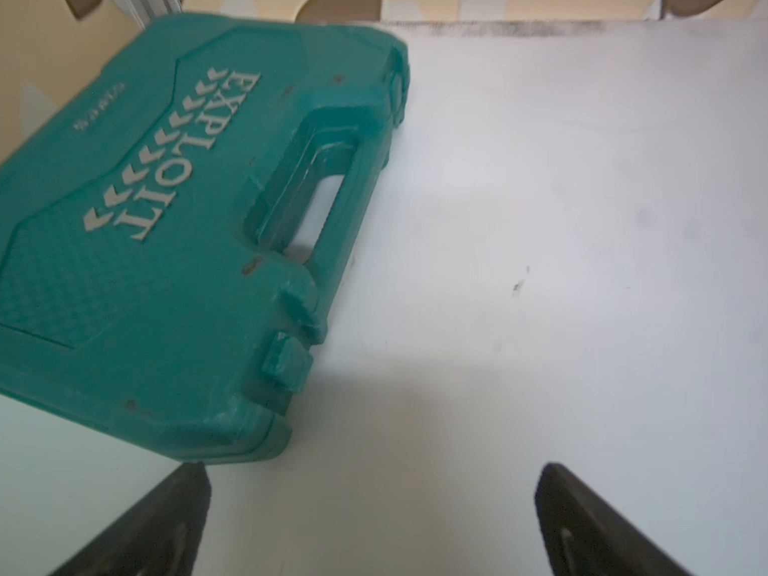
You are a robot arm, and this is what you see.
Centering the tool tip on the green tool case at pixel (126, 241) calls for a sideways translation of 10.1 cm to the left.
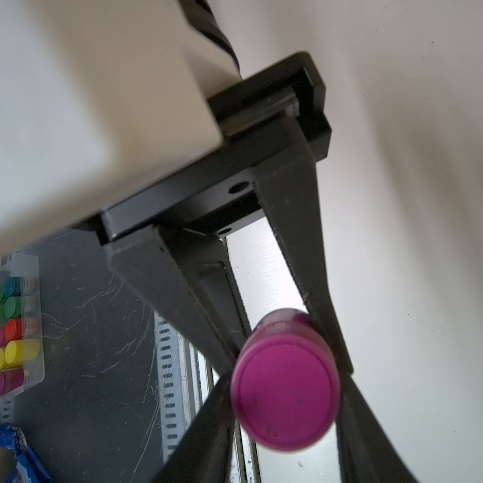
Centering the tool tip on the lid calls for a sideways translation of 0.2 cm to the right.
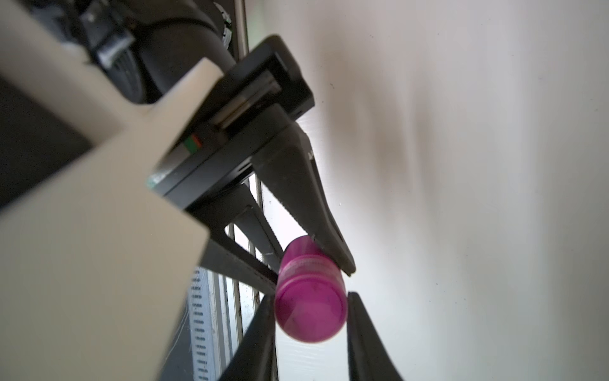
Centering the tool tip on the lid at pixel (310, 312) calls for a sideways translation of 0.1 cm to the right.
